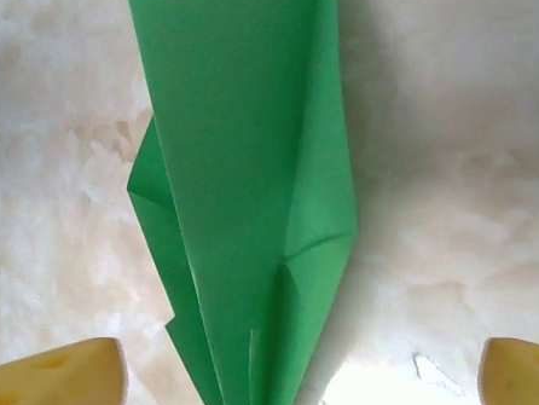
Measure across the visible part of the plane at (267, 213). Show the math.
Actual size ~ 7.2 cm
Endpoints: (141, 225), (355, 206)
Size in the image = sqrt((355 - 141)**2 + (225 - 206)**2) = 215 px
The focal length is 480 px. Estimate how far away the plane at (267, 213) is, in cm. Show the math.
Distance = focal length * actual size / size in the image = 480 * 7.2 / 215 = 16.1 cm
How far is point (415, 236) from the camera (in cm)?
15.6
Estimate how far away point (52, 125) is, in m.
0.269
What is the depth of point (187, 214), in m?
0.142
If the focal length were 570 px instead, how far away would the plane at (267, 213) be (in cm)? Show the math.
Distance = focal length * actual size / size in the image = 570 * 7.2 / 215 = 19.1 cm
